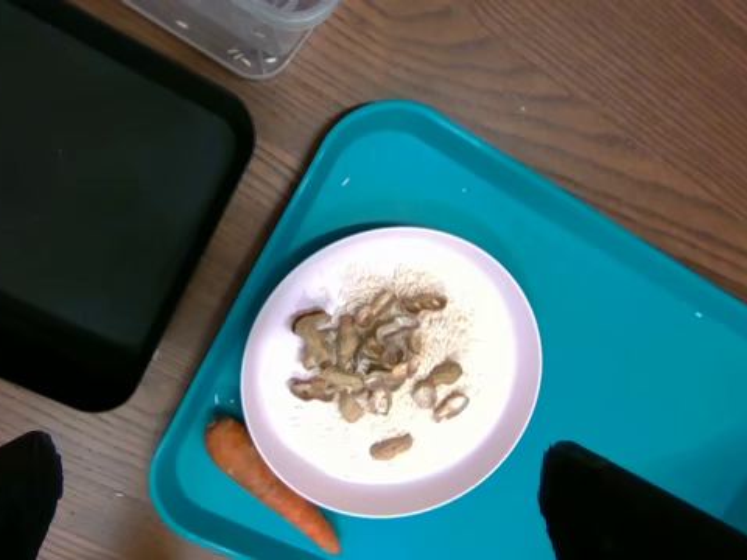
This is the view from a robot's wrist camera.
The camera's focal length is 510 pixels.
Should a person facing the camera turn right to look at the carrot?
yes
If grasping right here misses the carrot, should the retry be further to the left or right in the camera view?
left
Is it true that the part of the black tray at pixel (x=25, y=157) is anywhere but the right half of the image?
yes
Which way should the black tray at pixel (x=25, y=157) slide to reach the nearer side edge of the photo, right or left?
left
